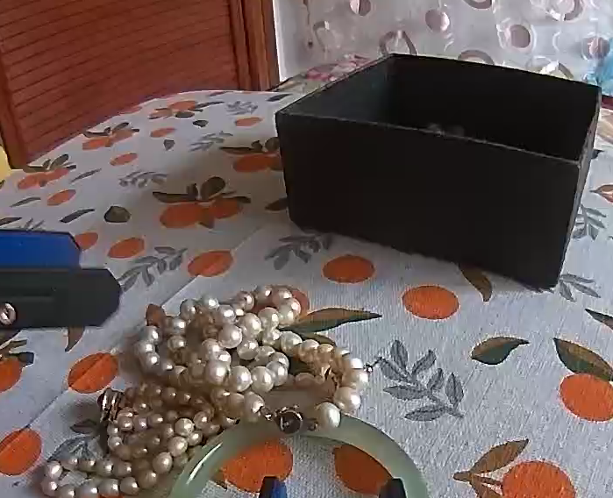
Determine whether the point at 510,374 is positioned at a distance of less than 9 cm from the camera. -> no
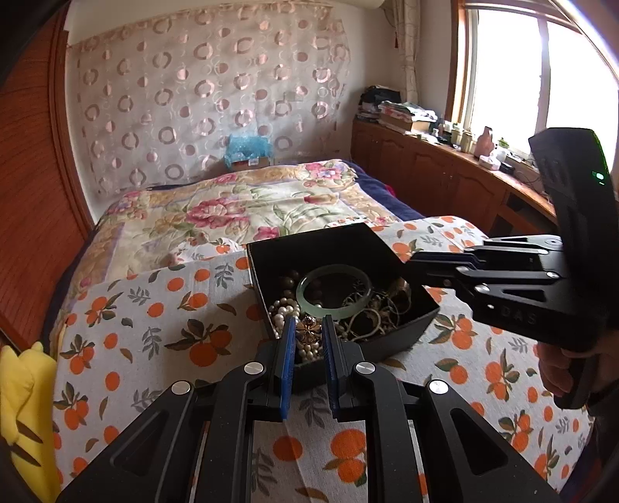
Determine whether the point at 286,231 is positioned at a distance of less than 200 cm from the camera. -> yes
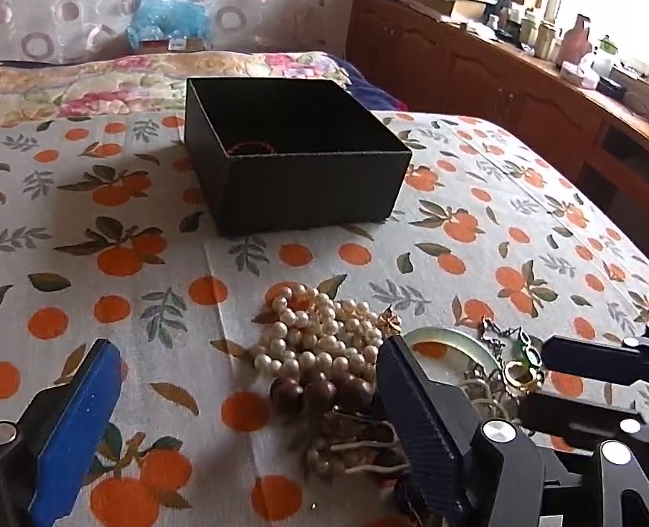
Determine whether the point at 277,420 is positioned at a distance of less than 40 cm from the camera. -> yes
